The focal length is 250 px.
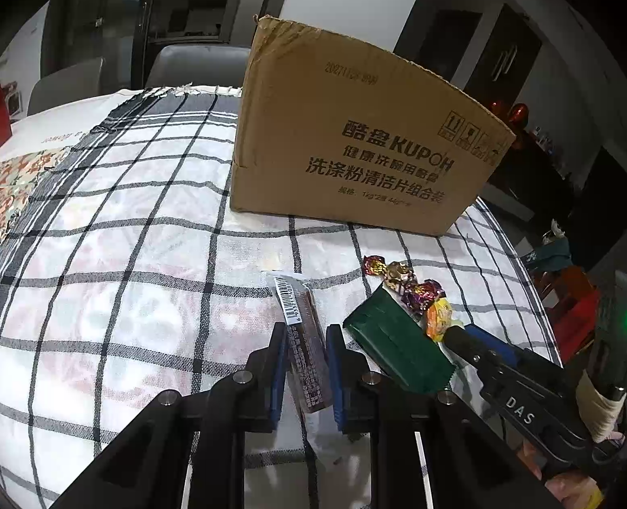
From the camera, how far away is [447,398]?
0.207 feet

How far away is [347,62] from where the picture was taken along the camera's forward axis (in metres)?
0.112

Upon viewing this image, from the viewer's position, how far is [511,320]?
0.717 feet

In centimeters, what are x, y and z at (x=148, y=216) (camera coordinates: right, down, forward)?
(-13.3, -3.3, 16.8)

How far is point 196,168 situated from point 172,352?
184 mm

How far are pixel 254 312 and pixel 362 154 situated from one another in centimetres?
13.1

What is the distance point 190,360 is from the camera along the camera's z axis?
0.116 metres

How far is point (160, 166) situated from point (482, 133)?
304mm

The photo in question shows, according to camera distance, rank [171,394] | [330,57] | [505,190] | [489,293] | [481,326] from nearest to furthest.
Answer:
[171,394]
[330,57]
[481,326]
[489,293]
[505,190]

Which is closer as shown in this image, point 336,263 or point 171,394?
point 171,394

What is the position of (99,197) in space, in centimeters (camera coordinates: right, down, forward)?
(-19.9, -5.7, 16.4)

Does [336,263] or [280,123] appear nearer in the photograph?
[280,123]

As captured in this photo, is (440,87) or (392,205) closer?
(440,87)

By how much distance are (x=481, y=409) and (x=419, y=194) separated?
195 millimetres

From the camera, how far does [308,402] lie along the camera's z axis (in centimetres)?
10.4

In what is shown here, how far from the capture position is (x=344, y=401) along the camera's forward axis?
69 mm

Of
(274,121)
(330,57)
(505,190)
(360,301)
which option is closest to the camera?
(330,57)

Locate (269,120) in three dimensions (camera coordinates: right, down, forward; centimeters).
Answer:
(-2.7, -8.4, 13.7)

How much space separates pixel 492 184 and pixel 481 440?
2.852m

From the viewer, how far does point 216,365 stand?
0.119 metres

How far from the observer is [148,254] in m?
0.148

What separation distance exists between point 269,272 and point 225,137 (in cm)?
21.3

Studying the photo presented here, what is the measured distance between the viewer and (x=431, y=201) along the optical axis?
21.3 centimetres
